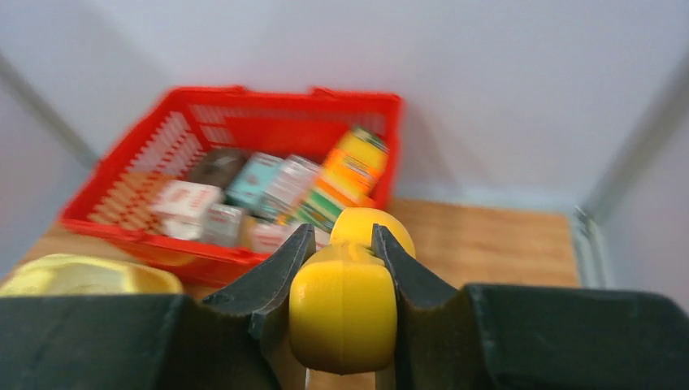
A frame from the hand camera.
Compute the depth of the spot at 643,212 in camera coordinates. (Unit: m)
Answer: Somewhere near 0.512m.
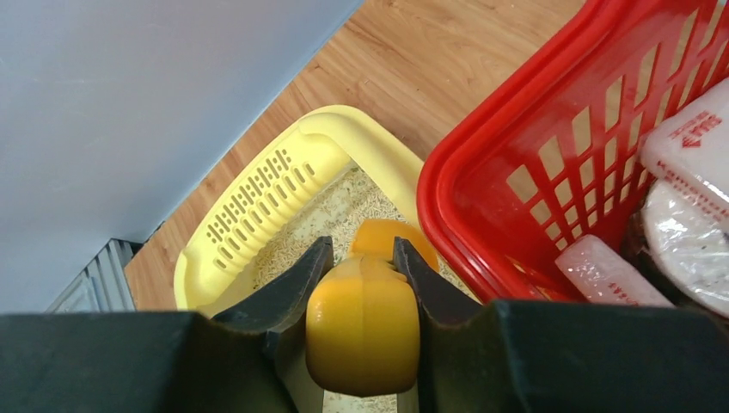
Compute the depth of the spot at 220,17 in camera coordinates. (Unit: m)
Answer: Somewhere near 0.454m.
